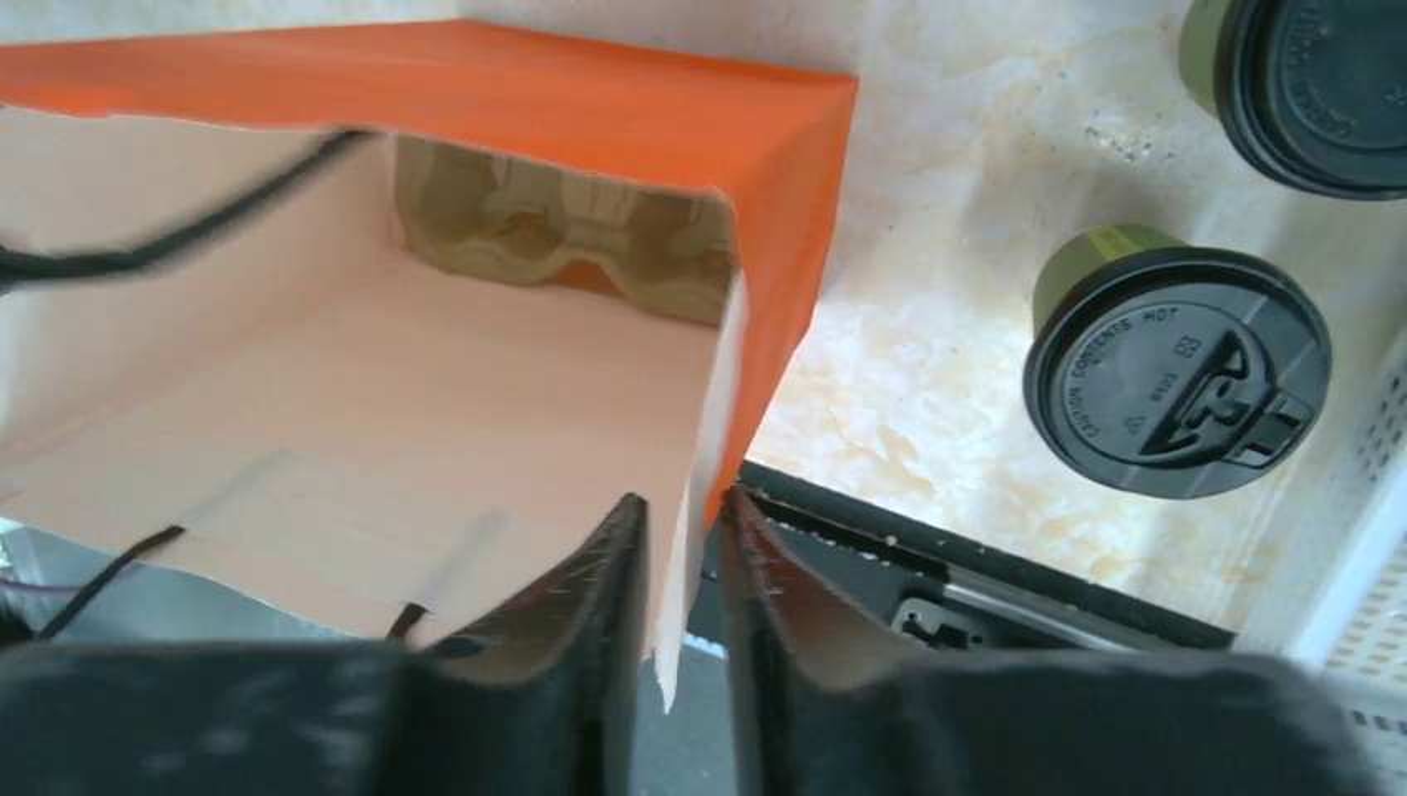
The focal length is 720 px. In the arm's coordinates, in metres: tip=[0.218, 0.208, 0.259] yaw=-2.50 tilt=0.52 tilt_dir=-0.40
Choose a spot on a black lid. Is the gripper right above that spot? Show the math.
Black lid: at (1311, 67)
Where the gripper would land: (826, 254)
Offset right in the image: about 0.138 m
Offset up in the image: about 0.086 m
Image right, in the arm's axes = (cos(yaw), sin(yaw)) = (cos(-2.50), sin(-2.50)) = (-0.801, -0.598)
Image up, in the arm's axes = (-sin(yaw), cos(yaw)) = (0.598, -0.801)
Move = offset right * image right + offset up * image up = 0.138 * (-0.801, -0.598) + 0.086 * (0.598, -0.801) = (-0.059, -0.151) m
New position = tip + move = (0.218, 0.208) + (-0.059, -0.151) = (0.159, 0.057) m
Distance to move = sqrt((-0.059)^2 + (-0.151)^2) = 0.162 m
Lined up (within 0.02 m)? 0.162 >= 0.02, so no
